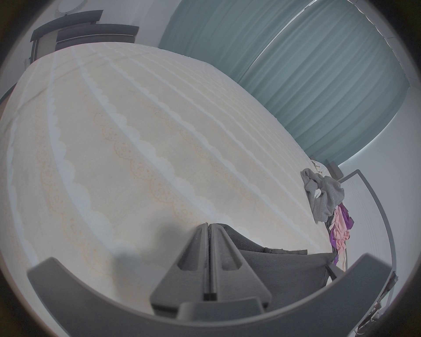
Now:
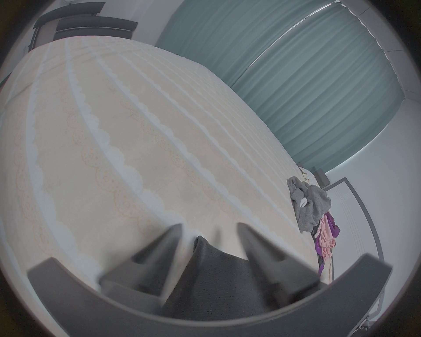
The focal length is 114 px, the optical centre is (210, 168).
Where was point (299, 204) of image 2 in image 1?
[313, 194]
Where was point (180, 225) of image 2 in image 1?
[210, 209]
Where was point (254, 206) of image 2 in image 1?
[272, 194]
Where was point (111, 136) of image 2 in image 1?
[140, 132]
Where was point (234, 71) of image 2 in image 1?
[240, 67]
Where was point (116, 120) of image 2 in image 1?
[143, 118]
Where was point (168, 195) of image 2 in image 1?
[197, 182]
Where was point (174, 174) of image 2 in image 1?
[201, 164]
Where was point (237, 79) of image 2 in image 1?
[243, 74]
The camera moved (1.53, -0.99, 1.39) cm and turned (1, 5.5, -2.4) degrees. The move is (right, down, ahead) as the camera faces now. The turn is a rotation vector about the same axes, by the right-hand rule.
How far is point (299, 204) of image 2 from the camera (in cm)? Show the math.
Same point in image 1: (313, 194)
Lens distortion: too large to triangulate
Depth ≈ 30.7 cm
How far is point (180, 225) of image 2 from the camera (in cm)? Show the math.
Same point in image 1: (210, 209)
Lens distortion: too large to triangulate
Depth ≈ 10.0 cm
